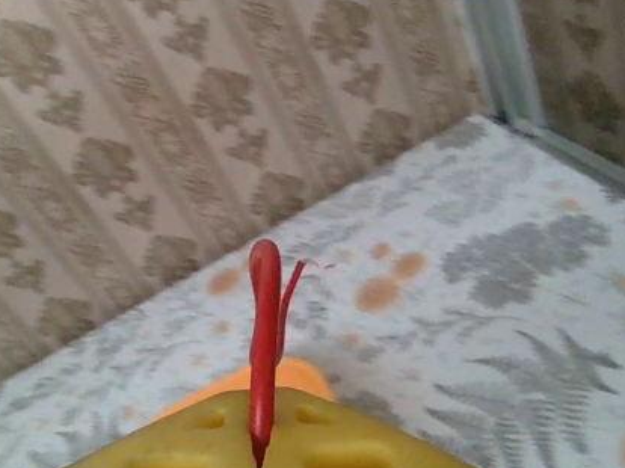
Need to know the nearer one: point (314,420) or point (594,187).
[A] point (314,420) [B] point (594,187)
[A]
Of point (509,323) and point (588,73), which lies nearer to the camera?
[A] point (509,323) [B] point (588,73)
[A]
Using depth, how far is point (492,337) from point (509,323)?
0.6 in
Which has the larger depth value, point (246,58) or point (405,408)?
[A] point (246,58) [B] point (405,408)
[A]
I want to know how far point (246,58) is from point (314,420).
[A] 21.3 in [B] 30.4 in [C] 15.0 in [D] 43.3 in
[A]
Range to point (492,337)?
[A] 18.0 in [B] 39.3 in [C] 26.6 in
[A]
